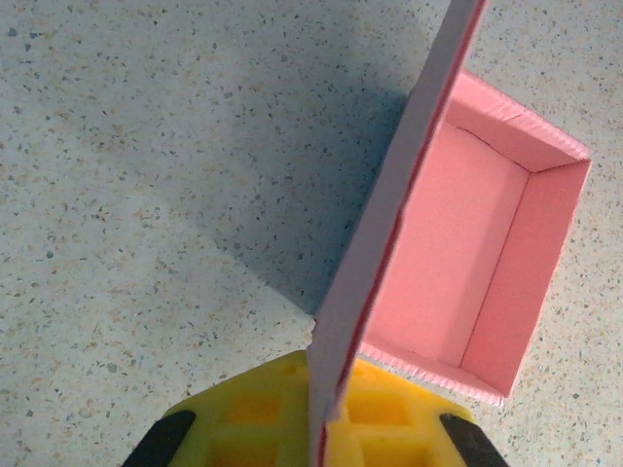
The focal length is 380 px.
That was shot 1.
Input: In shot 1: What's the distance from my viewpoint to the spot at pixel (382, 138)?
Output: 23.2 centimeters or so.
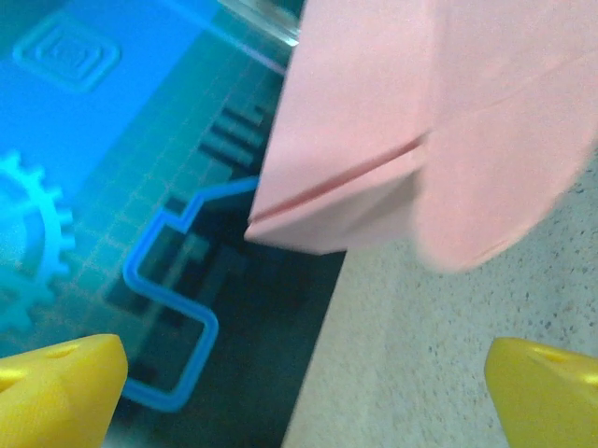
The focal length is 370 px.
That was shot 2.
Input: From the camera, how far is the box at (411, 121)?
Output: I'd estimate 8.9 centimeters.
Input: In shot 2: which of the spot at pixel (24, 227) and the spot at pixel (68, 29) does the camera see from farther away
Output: The spot at pixel (68, 29) lies farther out.
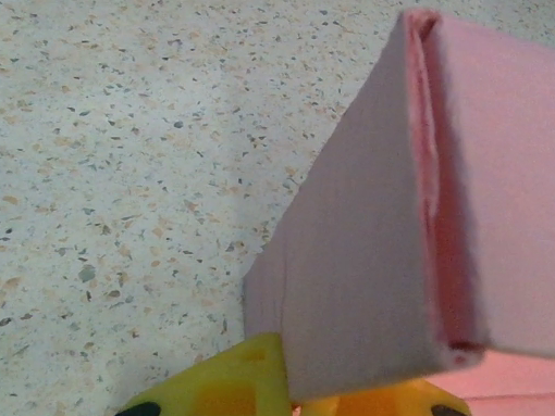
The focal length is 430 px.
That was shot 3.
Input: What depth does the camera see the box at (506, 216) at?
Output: Roughly 3.7 centimeters.
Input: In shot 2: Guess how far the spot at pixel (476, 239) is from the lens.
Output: The depth is 6.1 centimeters.
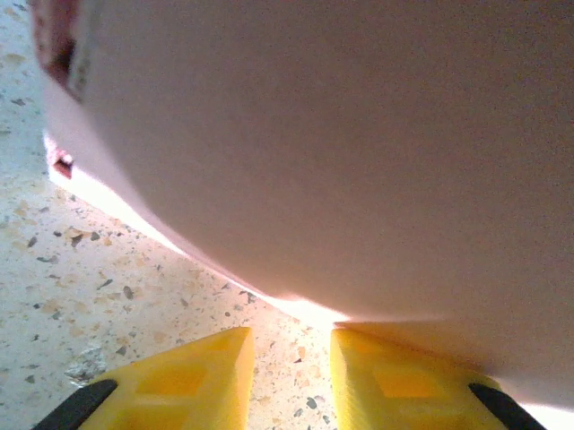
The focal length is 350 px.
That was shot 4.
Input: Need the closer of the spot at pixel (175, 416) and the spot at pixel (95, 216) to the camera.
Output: That would be the spot at pixel (175, 416).
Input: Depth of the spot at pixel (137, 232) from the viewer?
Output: Depth: 9.6 centimeters.
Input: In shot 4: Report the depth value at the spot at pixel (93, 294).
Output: Looks like 8.8 centimeters.
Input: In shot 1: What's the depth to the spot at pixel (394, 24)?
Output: Close to 24.0 centimeters.
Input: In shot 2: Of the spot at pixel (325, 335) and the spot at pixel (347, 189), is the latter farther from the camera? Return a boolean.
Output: False
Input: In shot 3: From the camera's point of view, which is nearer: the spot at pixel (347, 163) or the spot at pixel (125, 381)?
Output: That's the spot at pixel (347, 163).
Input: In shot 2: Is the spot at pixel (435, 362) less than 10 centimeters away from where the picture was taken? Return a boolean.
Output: False
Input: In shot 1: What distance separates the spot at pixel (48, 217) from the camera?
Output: Depth: 18.3 centimeters.
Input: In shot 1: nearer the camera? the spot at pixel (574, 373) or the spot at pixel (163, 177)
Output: The spot at pixel (163, 177), by the look of it.
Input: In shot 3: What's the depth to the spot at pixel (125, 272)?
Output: Depth: 12.6 centimeters.
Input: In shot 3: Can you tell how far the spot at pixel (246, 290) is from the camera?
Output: Estimated at 12.9 centimeters.
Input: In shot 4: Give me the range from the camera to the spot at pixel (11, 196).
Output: Looks like 8.1 centimeters.
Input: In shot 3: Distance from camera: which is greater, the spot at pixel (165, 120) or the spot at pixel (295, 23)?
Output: The spot at pixel (295, 23) is more distant.
